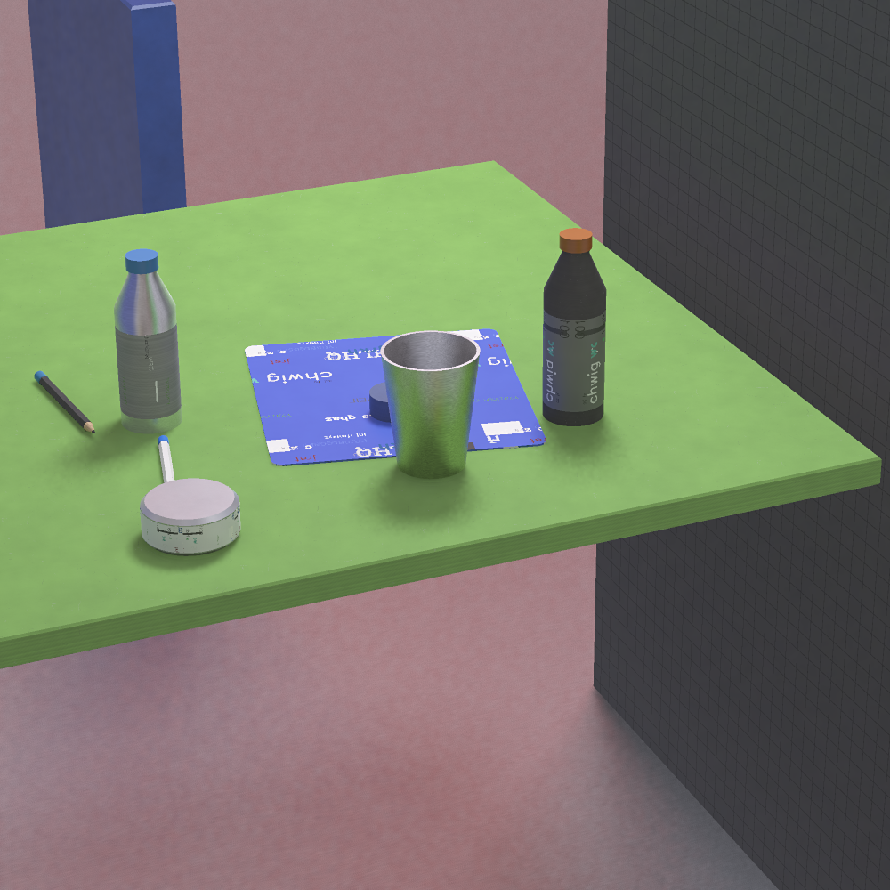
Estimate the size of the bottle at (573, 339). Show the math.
Real span ~ 18.7 cm
Endpoints: (573, 425), (575, 228)
Apparent span = sqrt((575 - 573)**2 + (425 - 228)**2) = 197 px
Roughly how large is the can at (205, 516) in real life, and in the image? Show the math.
Real span ~ 8.4 cm
Endpoints: (141, 519), (240, 515)
Apparent span = sqrt((240 - 141)**2 + (519 - 515)**2) = 99 px
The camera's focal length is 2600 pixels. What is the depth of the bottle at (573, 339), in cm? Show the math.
Distance from the camera = focal length * real span / apparent span = 2600 * 18.7 / 197 = 246.8 cm
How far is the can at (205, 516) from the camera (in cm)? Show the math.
Distance from the camera = focal length * real span / apparent span = 2600 * 8.4 / 99 = 220.6 cm
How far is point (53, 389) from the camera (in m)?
2.49
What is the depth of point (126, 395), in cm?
241.3
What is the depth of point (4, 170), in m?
5.31
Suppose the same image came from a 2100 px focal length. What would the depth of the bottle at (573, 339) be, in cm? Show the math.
Distance from the camera = focal length * real span / apparent span = 2100 * 18.7 / 197 = 199.3 cm
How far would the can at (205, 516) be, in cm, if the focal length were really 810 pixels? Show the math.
Distance from the camera = focal length * real span / apparent span = 810 * 8.4 / 99 = 68.7 cm
